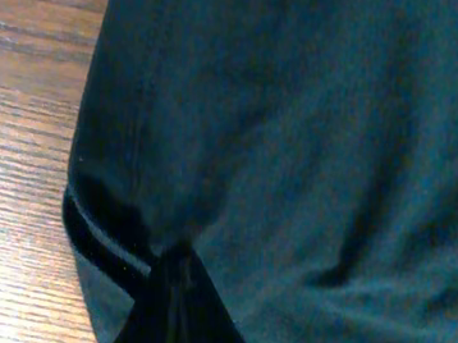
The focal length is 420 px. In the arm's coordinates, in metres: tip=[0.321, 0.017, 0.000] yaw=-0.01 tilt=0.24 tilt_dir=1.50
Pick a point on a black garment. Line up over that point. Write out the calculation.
Black garment: at (333, 126)
Where the gripper would land: (178, 257)
Gap right in the image ≈ 0.036 m
Gap up in the image ≈ 0.033 m
Image right, in the arm's axes = (cos(yaw), sin(yaw)) = (cos(-0.01), sin(-0.01)) = (1.000, -0.010)
Image up, in the arm's axes = (-sin(yaw), cos(yaw)) = (0.010, 1.000)
Move = gap right · image right + gap up · image up = 0.036 · (1.000, -0.010) + 0.033 · (0.010, 1.000) = (0.036, 0.033) m
New position = tip + move = (0.321, 0.017) + (0.036, 0.033) = (0.357, 0.050) m
Distance to move = √(0.036² + 0.033²) = 0.049 m
Lined up already (within 0.02 m)? 0.049 ≥ 0.02, so no
